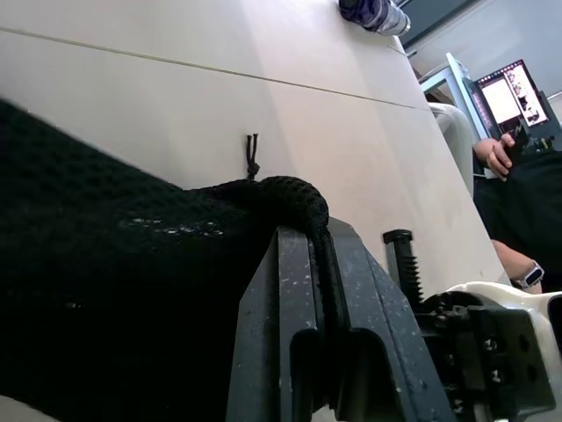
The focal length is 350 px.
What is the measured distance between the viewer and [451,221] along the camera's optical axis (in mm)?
464

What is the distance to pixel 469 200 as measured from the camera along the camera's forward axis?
1.886ft

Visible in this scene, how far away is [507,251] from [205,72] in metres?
0.820

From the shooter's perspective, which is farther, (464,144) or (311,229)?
(464,144)

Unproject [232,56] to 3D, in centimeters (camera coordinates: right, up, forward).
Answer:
(-3.3, 10.8, 23.8)

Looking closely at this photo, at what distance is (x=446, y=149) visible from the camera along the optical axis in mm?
590

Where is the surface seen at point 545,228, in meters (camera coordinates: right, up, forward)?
(0.663, -0.037, 0.851)

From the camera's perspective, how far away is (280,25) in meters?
0.305

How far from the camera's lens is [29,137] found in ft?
0.268

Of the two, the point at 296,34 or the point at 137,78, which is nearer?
the point at 137,78

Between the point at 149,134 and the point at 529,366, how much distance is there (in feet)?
0.612

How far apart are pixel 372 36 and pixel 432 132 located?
0.178 metres

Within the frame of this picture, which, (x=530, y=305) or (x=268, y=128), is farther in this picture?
(x=268, y=128)

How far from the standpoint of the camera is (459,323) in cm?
13.3

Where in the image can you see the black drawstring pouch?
[104, 263]

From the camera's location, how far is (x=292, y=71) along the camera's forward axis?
292 millimetres

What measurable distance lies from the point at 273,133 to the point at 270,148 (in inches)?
0.59

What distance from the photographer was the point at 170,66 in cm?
19.2
